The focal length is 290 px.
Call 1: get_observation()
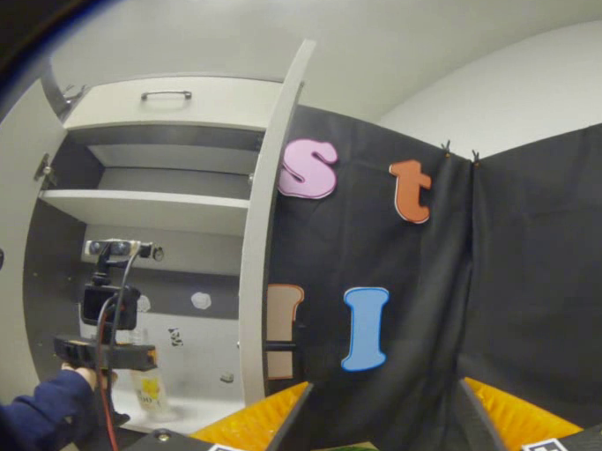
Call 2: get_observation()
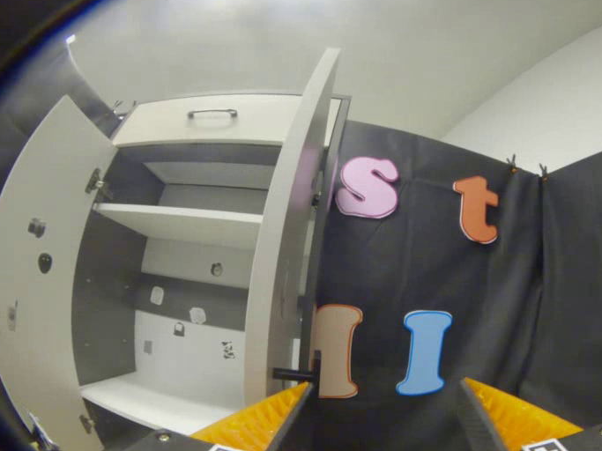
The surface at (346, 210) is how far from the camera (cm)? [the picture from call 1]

86.1 cm

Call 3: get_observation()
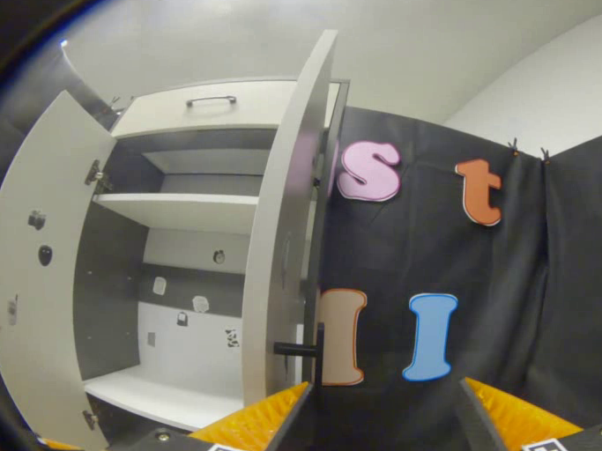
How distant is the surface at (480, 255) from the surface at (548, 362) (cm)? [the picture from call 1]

48.7 cm

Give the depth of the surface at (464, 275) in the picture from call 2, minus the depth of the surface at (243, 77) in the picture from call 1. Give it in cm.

19.6 cm

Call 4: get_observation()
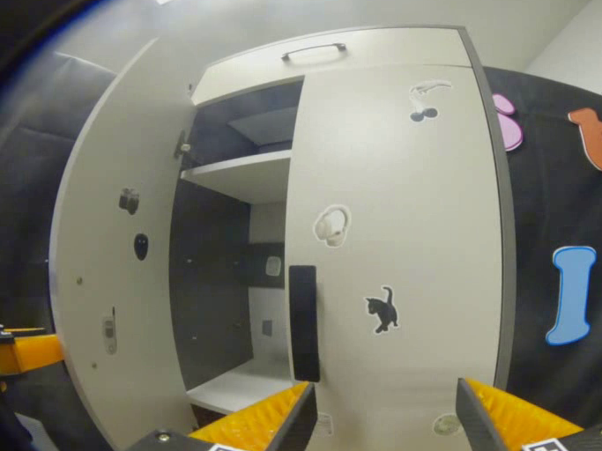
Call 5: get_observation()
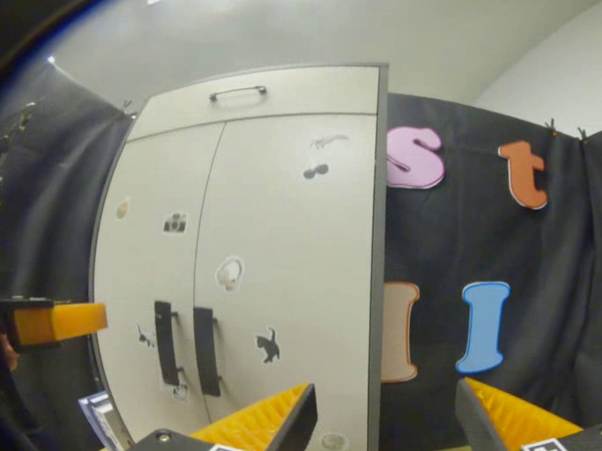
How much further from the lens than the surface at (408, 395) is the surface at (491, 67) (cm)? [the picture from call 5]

72.3 cm

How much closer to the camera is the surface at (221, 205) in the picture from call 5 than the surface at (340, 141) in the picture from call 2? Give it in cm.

7.5 cm

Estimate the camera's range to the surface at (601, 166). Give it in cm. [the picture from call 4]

44.2 cm

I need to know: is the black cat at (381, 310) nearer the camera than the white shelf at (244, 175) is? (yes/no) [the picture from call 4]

yes

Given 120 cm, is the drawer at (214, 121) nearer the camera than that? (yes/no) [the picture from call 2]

yes

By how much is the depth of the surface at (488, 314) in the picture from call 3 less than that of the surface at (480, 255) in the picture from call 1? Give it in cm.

18.8 cm

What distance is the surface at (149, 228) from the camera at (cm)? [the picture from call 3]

76.4 cm

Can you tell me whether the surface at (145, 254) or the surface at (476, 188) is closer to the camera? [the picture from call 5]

the surface at (145, 254)

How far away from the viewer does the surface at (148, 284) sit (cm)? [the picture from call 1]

64.9 cm

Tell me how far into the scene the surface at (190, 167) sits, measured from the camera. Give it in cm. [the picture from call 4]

48.8 cm

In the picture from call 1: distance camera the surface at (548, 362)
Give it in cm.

46.1 cm

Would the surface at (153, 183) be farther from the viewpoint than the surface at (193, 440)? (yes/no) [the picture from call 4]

yes

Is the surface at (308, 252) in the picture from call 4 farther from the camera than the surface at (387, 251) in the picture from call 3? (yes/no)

no

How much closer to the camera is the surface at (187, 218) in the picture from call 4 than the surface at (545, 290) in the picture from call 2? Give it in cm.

12.4 cm

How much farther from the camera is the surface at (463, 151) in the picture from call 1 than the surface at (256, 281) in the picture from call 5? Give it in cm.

78.2 cm

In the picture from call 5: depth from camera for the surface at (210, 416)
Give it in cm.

35.4 cm

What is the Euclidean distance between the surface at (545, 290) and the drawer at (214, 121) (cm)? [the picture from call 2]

105.0 cm

